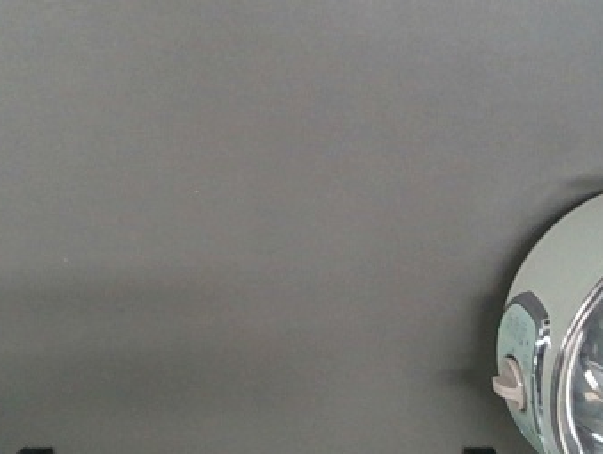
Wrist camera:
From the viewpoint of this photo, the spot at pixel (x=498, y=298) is 0.58 m away.
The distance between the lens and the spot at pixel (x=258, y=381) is 0.59 m.
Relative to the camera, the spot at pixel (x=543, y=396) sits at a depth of 0.47 m.
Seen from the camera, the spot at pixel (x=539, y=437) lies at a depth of 0.50 m.
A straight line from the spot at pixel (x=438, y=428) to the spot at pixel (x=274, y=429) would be 0.14 m long.
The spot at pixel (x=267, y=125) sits 0.55 m from the camera.
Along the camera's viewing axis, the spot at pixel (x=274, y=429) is 0.60 m out.
